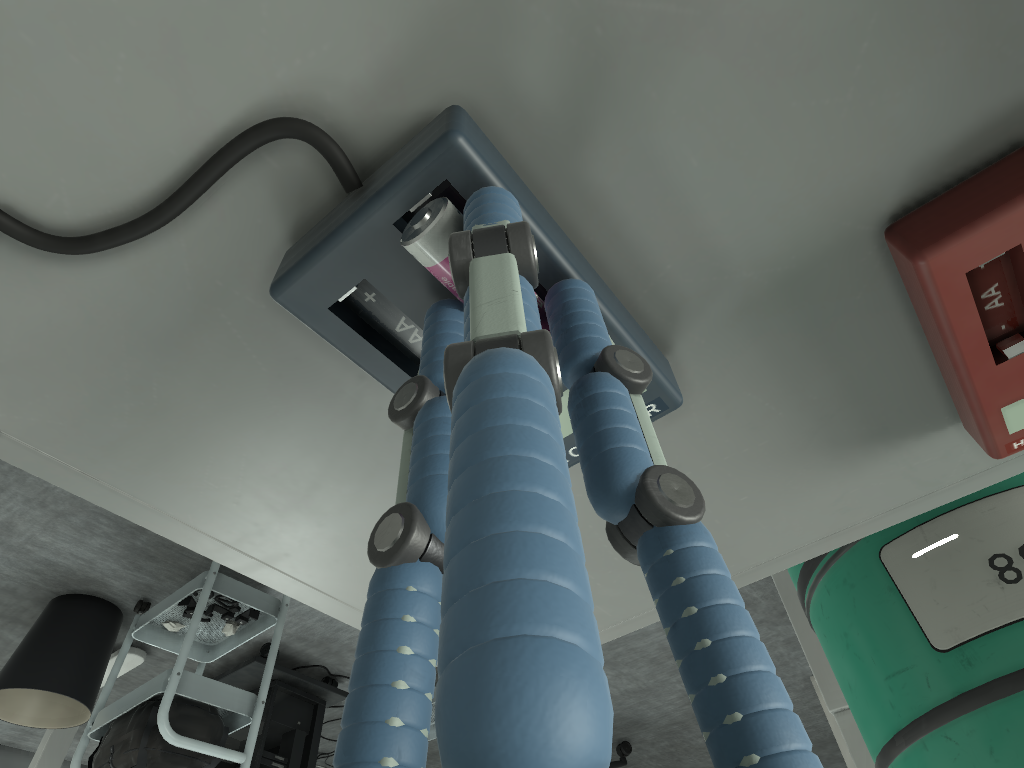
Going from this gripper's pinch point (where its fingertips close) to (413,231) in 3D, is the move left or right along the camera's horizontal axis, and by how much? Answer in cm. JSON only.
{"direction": "left", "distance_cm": 2.6}

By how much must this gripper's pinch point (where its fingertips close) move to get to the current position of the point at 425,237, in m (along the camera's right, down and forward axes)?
(-0.022, -0.016, -0.010)

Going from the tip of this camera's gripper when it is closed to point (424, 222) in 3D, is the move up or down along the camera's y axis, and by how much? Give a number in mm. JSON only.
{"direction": "up", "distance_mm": 21}

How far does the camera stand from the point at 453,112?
0.177 meters

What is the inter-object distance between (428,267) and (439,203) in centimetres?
1.8

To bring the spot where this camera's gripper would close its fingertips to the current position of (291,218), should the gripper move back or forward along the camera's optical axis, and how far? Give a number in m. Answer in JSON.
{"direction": "forward", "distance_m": 0.034}

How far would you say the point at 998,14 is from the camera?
179 mm

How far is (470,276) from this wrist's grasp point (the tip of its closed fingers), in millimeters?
52

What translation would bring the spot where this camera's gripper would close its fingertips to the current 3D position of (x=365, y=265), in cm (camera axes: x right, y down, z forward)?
(-4.4, -1.3, 1.4)

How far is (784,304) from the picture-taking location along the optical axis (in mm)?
243

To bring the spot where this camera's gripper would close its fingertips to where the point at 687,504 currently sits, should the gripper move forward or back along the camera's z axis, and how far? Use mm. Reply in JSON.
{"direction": "back", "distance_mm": 51}

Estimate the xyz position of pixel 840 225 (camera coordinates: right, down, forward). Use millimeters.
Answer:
(119, -57, 221)

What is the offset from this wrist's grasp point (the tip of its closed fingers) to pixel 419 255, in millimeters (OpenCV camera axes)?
(-24, -12, -5)

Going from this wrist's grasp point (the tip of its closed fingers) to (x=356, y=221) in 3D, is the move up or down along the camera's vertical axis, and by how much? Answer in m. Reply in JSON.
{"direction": "up", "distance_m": 0.024}

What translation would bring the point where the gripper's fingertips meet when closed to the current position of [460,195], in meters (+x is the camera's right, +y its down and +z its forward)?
(-0.014, -0.034, 0.010)

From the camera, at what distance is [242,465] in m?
0.285

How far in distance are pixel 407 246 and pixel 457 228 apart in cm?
1.5

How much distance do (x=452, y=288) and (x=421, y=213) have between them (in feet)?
0.074

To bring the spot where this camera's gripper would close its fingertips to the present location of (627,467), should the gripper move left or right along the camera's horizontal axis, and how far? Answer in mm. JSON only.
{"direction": "right", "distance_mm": 26}

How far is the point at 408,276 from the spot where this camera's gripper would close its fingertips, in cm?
3.7
